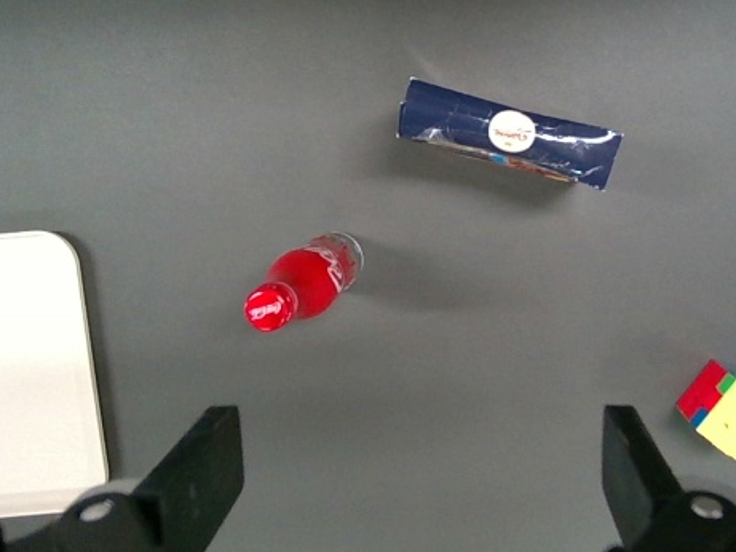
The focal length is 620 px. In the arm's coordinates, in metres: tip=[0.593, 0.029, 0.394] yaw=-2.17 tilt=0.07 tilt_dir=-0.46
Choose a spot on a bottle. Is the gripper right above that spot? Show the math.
Bottle: at (310, 276)
Spot straight below the gripper: (451, 236)
Error right in the image ~ -0.097 m
Error up in the image ~ -0.012 m
Image right, in the arm's axes = (cos(yaw), sin(yaw)) = (cos(-2.17), sin(-2.17)) = (-0.564, -0.826)
Image up, in the arm's axes = (-sin(yaw), cos(yaw)) = (0.826, -0.564)
Move = error right * image right + error up * image up = -0.097 * (-0.564, -0.826) + (-0.012) * (0.826, -0.564) = (0.045, 0.087) m
Goal = tip + move = (0.593, 0.029) + (0.045, 0.087) = (0.638, 0.116) m
Distance to move = sqrt(0.045**2 + 0.087**2) = 0.098 m
Lined up (within 0.02 m)? 0.098 >= 0.02, so no
